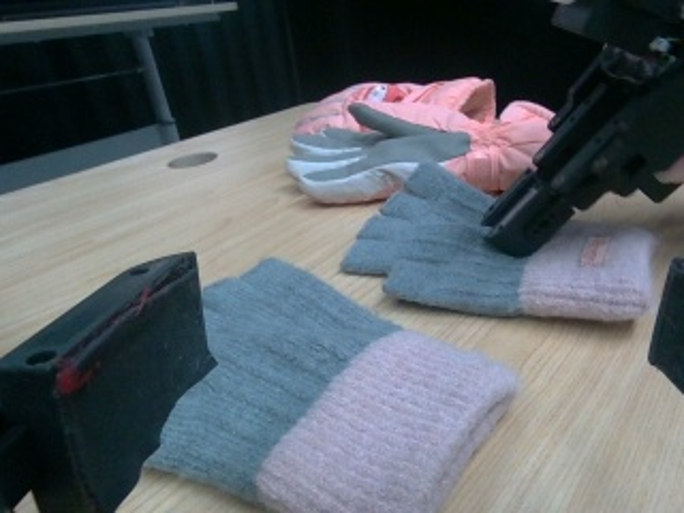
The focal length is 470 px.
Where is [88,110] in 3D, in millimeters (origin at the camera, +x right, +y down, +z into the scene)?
(-948, -552, 1834)

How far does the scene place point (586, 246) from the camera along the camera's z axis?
0.22 m

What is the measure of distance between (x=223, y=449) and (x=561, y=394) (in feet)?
0.39

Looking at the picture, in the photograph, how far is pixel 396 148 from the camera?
1.087 ft

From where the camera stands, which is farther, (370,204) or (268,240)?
(370,204)

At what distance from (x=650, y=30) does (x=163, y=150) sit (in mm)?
489

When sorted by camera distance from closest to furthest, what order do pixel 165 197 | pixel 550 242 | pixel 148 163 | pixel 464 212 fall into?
pixel 550 242 < pixel 464 212 < pixel 165 197 < pixel 148 163

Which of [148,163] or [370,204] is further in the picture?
[148,163]

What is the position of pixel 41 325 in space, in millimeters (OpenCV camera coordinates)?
(-154, 36, 253)

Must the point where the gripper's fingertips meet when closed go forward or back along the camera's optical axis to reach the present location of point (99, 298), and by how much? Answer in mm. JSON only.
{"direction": "back", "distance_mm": 36}

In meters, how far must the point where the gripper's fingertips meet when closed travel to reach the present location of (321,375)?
0.08

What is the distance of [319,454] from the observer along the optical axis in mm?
141

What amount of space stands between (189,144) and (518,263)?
0.44 meters

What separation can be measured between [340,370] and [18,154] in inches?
78.82

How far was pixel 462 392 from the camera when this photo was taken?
0.486 ft

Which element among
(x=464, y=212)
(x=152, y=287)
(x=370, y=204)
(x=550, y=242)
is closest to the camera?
(x=152, y=287)

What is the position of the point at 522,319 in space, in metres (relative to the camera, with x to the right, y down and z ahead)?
(0.082, 0.029, 0.204)

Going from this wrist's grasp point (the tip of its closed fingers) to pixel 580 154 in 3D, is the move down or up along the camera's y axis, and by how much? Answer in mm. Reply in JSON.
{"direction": "up", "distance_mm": 53}

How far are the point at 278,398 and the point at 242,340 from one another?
0.139ft

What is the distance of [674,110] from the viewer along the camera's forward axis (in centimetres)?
16.9

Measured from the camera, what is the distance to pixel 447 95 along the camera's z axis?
0.39 meters

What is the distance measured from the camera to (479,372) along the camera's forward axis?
0.508 feet

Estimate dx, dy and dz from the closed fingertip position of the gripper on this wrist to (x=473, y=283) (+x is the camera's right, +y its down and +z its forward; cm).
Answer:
(4.3, 0.5, 10.6)

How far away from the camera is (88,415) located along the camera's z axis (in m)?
0.07

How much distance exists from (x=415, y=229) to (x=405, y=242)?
1.4 cm

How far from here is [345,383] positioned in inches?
6.38

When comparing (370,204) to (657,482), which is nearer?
(657,482)
